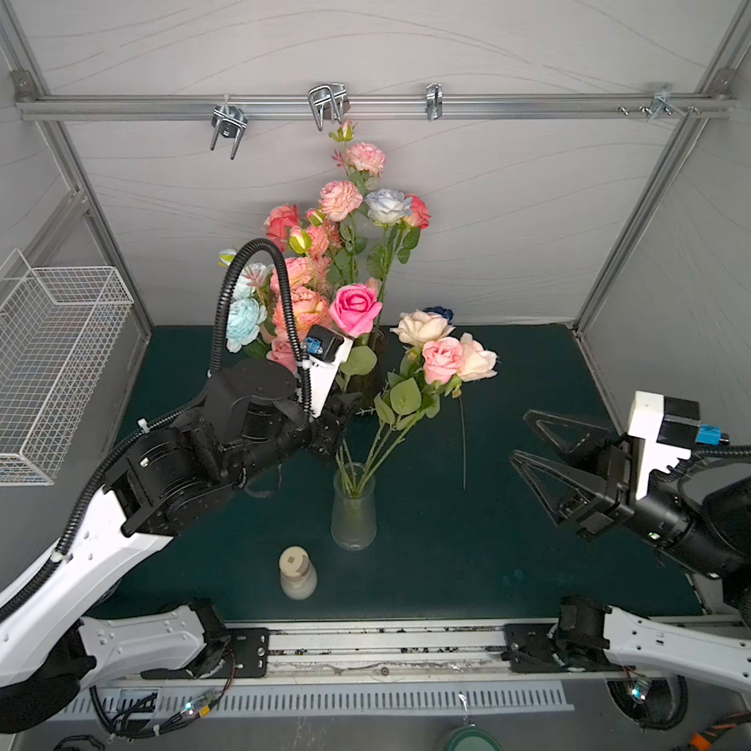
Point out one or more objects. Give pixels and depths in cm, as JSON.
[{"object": "small cream rose stem", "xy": [415, 328], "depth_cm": 65.2}, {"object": "dark blue small flower", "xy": [437, 309], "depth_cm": 122.9}, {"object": "white blue rose stem", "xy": [385, 207], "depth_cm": 77.3}, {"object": "pink carnation spray", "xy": [323, 235], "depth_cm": 80.2}, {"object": "clear ribbed glass vase", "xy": [353, 526], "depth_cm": 88.0}, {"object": "large cream rose stem", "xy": [478, 363], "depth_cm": 61.6}]
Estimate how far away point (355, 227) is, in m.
0.83
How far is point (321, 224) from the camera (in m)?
0.79
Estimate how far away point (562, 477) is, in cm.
40.8
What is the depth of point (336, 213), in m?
0.77
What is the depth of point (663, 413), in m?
0.36
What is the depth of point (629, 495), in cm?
39.8
